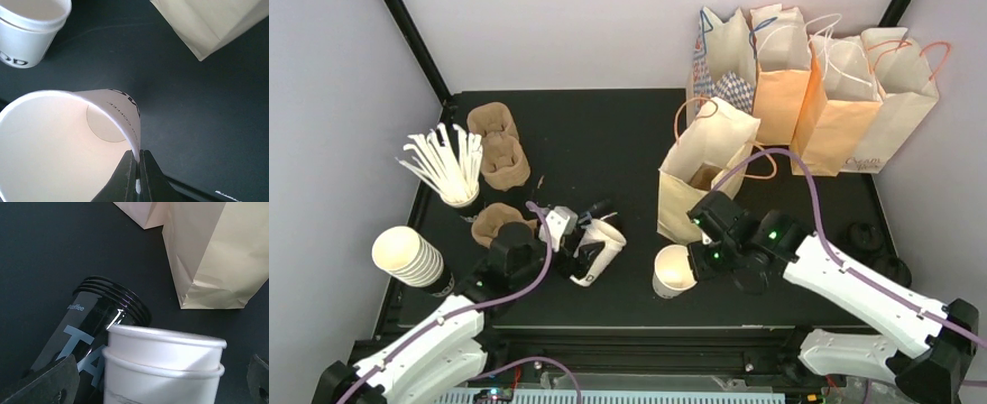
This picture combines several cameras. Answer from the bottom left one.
[request] Which side of the fingers is the black cup at <95, 323> on, and how far over, in cm?
[reply] left: 5.8 centimeters
[request] Estimate depth: the black cup at <95, 323>. In cm, please.
[reply] about 17.1 centimeters
